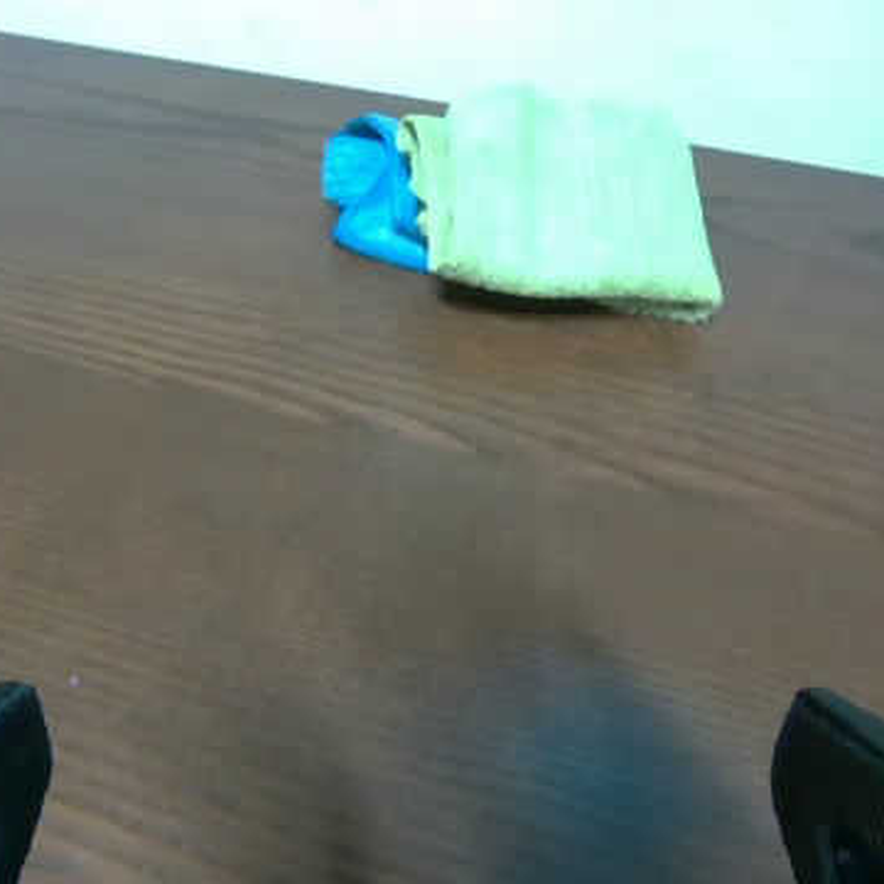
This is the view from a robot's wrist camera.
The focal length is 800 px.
> Exercise: find the lateral displacement from the fingertips to the green cloth at [553, 182].
Around 7.1 cm right.
> aim check on the blue cloth at [367, 192], tolerance 4 cm
yes
> In the hand cam, gripper up or down to aim squarely at the green cloth at [553, 182]?
Go up.
> How far must the end effector move forward until its tips are level with the green cloth at [553, 182]?
It's 32.7 cm.
> If we only count the gripper's forward direction, how far is the blue cloth at [367, 192] from the fingertips?
Approx. 36.8 cm.
